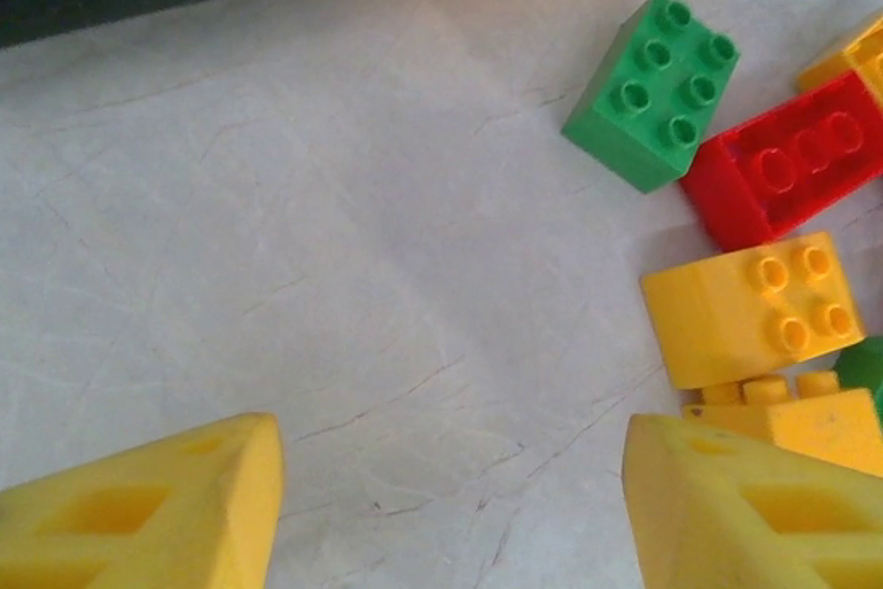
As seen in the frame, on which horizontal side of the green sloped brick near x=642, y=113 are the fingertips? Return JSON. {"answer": "left"}
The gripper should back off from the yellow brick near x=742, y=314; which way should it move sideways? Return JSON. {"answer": "left"}
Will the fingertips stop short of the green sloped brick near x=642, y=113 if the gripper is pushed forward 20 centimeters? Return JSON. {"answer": false}
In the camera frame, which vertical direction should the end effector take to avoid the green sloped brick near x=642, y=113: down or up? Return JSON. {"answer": "down"}
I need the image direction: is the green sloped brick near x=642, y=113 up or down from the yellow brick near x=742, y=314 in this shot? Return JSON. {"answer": "up"}
